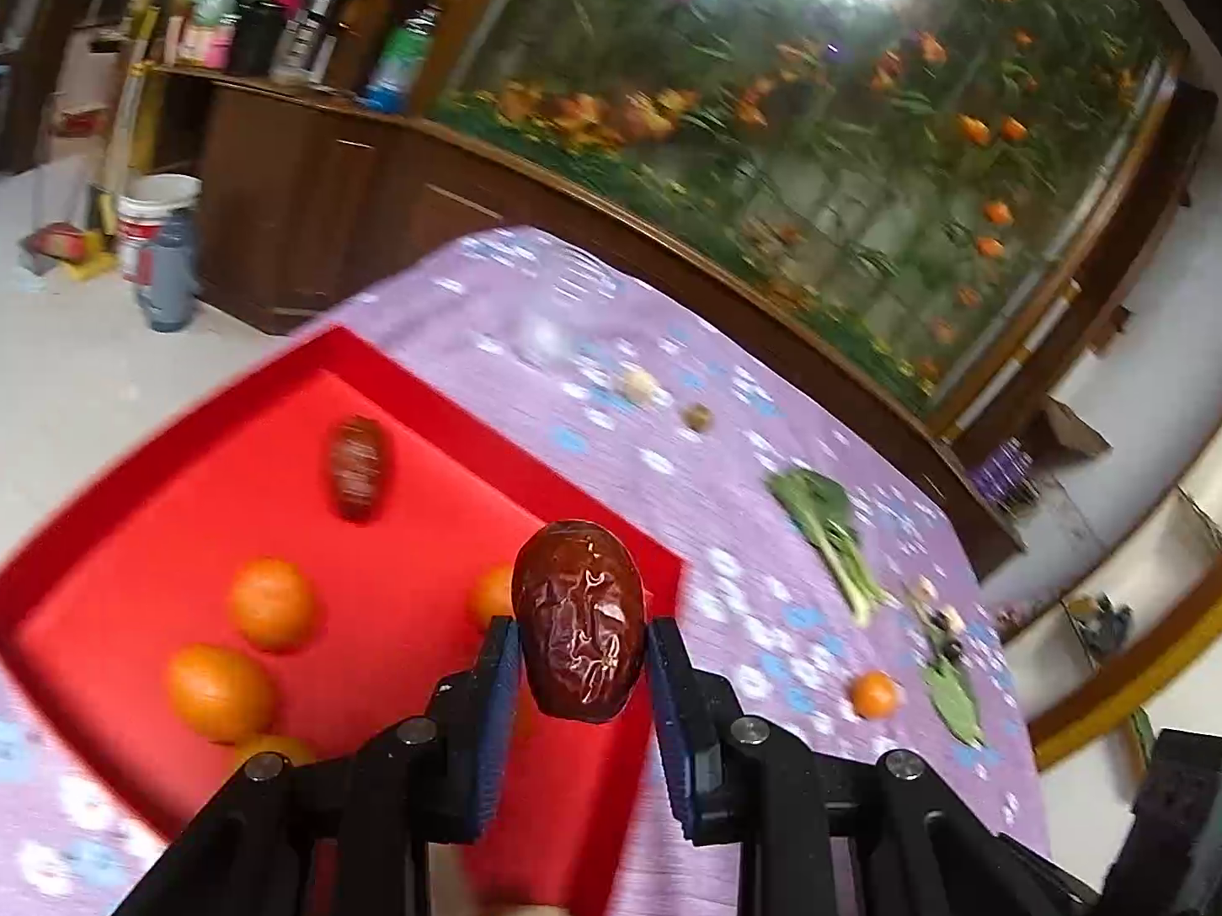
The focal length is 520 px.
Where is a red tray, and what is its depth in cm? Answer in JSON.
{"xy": [396, 618], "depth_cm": 20.3}
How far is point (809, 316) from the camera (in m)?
1.30
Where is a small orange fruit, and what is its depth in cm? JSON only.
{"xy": [274, 606], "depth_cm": 15.2}
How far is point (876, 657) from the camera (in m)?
0.37
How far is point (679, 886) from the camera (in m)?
0.18
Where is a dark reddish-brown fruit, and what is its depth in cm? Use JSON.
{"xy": [578, 599], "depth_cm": 11.4}
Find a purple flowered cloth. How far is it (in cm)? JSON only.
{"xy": [592, 322], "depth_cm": 51.9}
